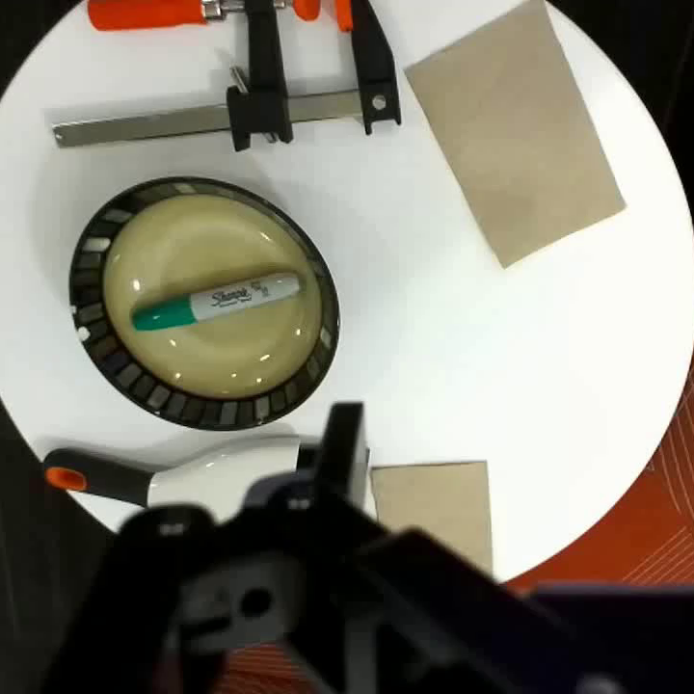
Does the round black-rimmed cream bowl measure less than 0.08 m from side to side? Answer in JSON.
Answer:
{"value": false}
What depth would a depth sensor at the camera report for the slim grey-and-green marker, in meters? Answer in JSON.
Answer:
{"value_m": 0.554}
Camera-to-counter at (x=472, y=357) range, in meters? Answer in JSON.
Answer:
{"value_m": 0.610}
Tell me the distance between the camera and the round black-rimmed cream bowl. Answer in meters. Answer in JSON.
Answer:
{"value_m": 0.593}
